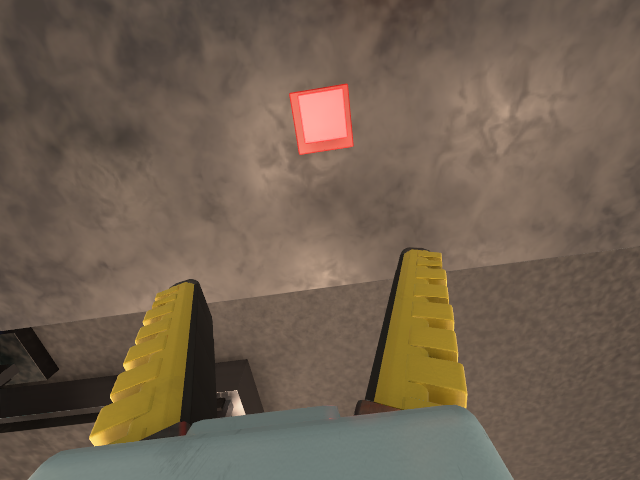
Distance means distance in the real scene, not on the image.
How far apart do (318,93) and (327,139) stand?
45 mm

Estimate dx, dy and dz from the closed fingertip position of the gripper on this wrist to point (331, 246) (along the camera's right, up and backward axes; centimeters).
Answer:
(2.7, 1.6, -23.5)

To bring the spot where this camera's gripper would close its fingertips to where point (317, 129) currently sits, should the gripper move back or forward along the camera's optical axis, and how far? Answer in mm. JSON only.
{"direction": "forward", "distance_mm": 130}

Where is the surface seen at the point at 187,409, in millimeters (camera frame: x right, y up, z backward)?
(-34, -44, -64)

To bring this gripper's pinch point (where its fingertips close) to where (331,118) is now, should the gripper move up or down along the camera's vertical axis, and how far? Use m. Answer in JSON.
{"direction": "up", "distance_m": 0.154}

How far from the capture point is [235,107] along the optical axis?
30.8 centimetres

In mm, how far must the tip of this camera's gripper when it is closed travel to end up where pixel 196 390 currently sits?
72

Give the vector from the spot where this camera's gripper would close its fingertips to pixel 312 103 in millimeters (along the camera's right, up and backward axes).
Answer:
(2, 168, -121)

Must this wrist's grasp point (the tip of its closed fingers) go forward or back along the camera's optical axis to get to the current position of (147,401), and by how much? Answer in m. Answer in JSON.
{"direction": "back", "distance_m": 0.073}

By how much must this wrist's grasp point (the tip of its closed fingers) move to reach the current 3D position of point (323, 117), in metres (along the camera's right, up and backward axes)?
(0.014, 0.155, -0.126)

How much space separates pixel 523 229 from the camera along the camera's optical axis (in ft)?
1.204

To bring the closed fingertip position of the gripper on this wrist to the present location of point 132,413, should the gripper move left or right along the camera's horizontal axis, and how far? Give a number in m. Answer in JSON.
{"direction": "left", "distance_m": 0.037}

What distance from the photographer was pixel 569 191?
0.348 metres

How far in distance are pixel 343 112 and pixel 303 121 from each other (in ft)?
0.142

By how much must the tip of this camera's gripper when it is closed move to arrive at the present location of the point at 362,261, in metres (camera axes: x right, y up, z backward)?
(0.075, -0.007, -0.244)

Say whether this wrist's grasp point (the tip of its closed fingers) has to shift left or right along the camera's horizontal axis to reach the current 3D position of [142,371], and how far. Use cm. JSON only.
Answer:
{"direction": "left", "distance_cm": 4.4}

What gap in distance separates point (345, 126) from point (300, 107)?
0.167 feet

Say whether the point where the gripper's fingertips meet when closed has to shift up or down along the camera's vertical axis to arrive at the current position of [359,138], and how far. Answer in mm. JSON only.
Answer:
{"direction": "up", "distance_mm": 157}

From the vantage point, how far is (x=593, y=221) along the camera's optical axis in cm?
36.4

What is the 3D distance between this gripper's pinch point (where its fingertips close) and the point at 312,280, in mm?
257
